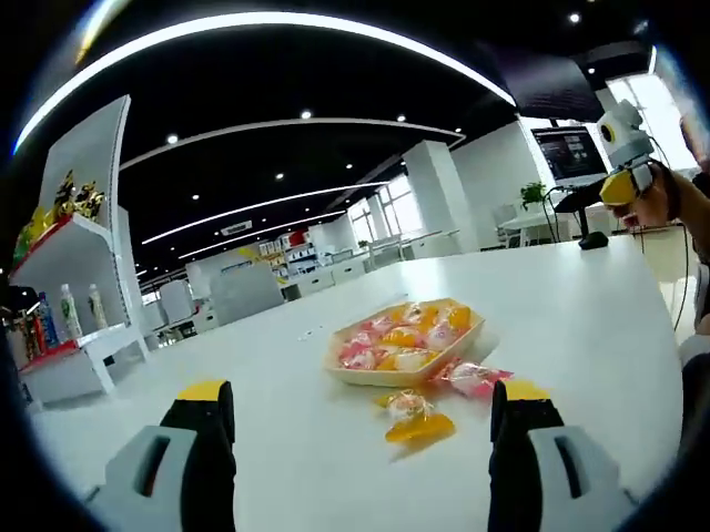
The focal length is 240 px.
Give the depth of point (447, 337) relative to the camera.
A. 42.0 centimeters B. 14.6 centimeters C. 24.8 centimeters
C.
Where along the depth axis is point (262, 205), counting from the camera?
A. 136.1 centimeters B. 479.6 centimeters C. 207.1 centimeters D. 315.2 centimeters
B.
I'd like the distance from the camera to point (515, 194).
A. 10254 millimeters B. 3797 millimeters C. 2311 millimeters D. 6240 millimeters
B.
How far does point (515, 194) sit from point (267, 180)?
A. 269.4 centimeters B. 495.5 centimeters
B.
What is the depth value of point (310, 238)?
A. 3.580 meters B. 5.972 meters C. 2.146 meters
B.
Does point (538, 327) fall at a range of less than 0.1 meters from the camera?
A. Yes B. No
B.
